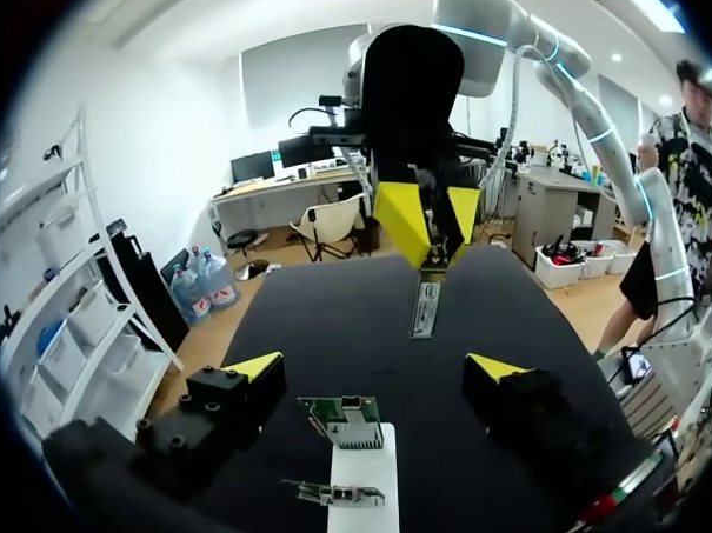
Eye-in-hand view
### Okay, the module @ (426, 310) versus pixel (326, 202): which one's closer to the camera?
The module @ (426, 310).

### Okay, pixel (208, 331) versus pixel (332, 67): which one's closer to the camera?
Pixel (208, 331).

### Okay, pixel (279, 88) versus pixel (192, 298): which one's closer to the camera?
Pixel (192, 298).

### Okay, pixel (335, 322) versus pixel (193, 200): which one's closer to the camera?
Pixel (335, 322).

### what is distance between pixel (279, 88) and the module @ (426, 310)
A rough figure will do.
3.2 meters.

### Determine the distance from pixel (332, 67) to pixel (208, 331). A rough figure will do.
3.0 meters.

### Taking depth into account, what's the distance between pixel (193, 200) and pixel (335, 322)? A rough figure will do.
2.5 meters.

